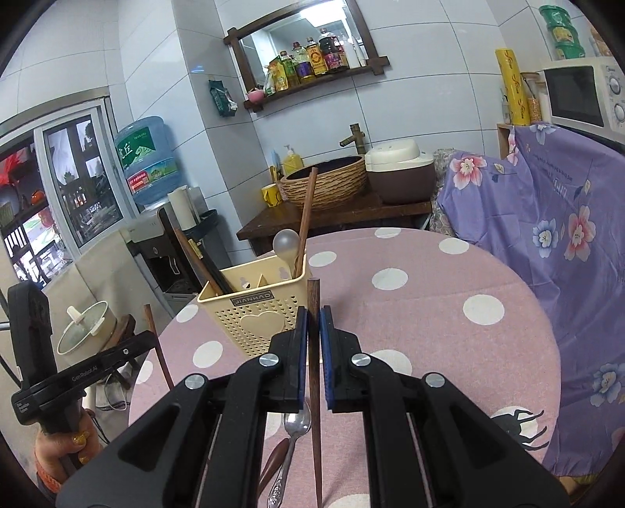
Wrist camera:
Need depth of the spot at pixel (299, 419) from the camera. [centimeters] Roughly 23.6 cm.
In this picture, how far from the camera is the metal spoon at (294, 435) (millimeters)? I'd say 227 mm.
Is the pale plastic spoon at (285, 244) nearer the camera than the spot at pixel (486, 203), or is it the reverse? the pale plastic spoon at (285, 244)
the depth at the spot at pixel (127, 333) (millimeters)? It's 530 mm away.
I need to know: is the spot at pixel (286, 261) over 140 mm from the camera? Yes
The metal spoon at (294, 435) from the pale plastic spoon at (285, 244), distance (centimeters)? Estimated: 24.1 cm.
